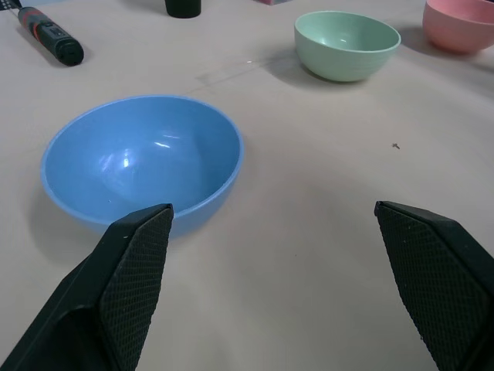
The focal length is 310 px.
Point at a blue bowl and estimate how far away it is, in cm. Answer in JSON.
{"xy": [142, 158], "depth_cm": 27.0}
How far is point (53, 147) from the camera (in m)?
0.218
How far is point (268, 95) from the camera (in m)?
0.371
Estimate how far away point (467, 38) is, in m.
0.428
